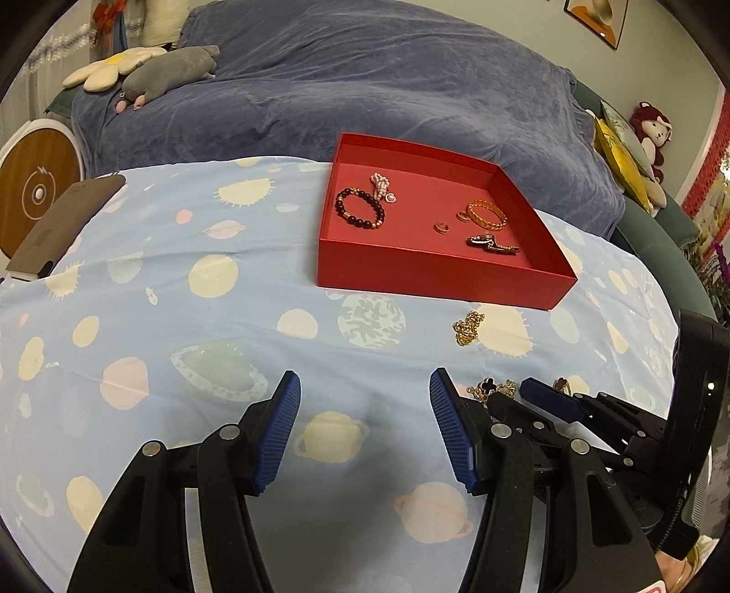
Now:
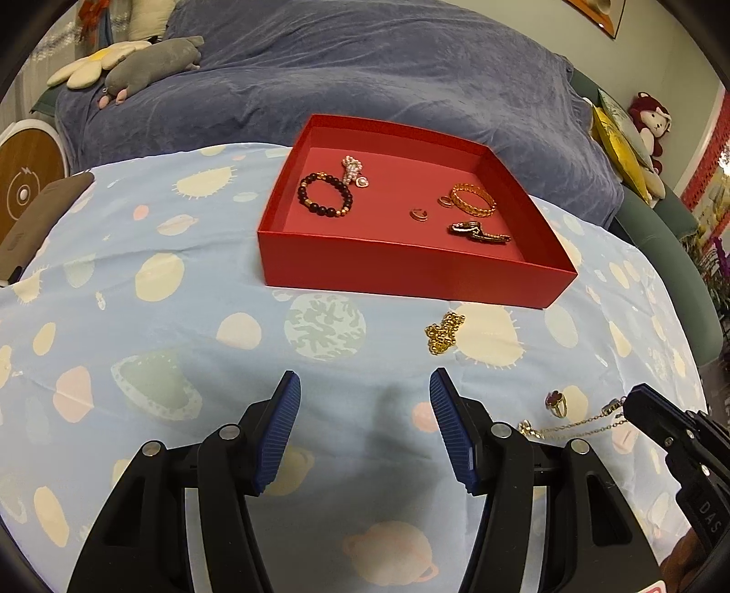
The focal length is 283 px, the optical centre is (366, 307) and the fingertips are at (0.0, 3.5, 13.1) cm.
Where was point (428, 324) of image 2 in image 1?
[455, 320]
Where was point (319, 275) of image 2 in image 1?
[364, 278]
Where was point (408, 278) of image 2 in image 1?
[439, 281]
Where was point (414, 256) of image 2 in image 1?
[439, 263]
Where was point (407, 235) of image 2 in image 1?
[433, 245]
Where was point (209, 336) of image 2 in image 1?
[270, 328]
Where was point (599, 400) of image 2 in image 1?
[599, 388]
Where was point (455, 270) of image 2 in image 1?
[474, 276]
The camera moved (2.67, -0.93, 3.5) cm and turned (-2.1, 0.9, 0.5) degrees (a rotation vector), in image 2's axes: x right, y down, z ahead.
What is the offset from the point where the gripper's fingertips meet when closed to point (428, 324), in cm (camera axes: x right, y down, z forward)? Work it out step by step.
Match in image 1: (455, 320)
Lens distortion: too large to triangulate
Estimated depth ≈ 19.3 cm
Right of the camera = (x - centre x) × depth / focal length = (428 - 366) × 19.3 / 283 = 4.2 cm
Down from the camera = (y - centre y) × depth / focal length = (324 - 307) × 19.3 / 283 = 1.2 cm
Offset = (right, down, depth) - fingertips = (4.2, 1.2, 19.3) - (0.0, 3.5, 13.1) = (4.2, -2.3, 6.2) cm
Is that point where the fingertips would close? no
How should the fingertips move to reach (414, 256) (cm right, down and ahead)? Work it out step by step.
Match in image 1: (439, 263)
Lens distortion: too large to triangulate
Estimated depth ≈ 16.7 cm
Right of the camera = (x - centre x) × depth / focal length = (414 - 366) × 16.7 / 283 = 2.8 cm
Down from the camera = (y - centre y) × depth / focal length = (256 - 307) × 16.7 / 283 = -3.0 cm
Offset = (right, down, depth) - fingertips = (2.8, -3.0, 16.7) - (0.0, 3.5, 13.1) = (2.8, -6.5, 3.6) cm
Is that point where the fingertips would close? no
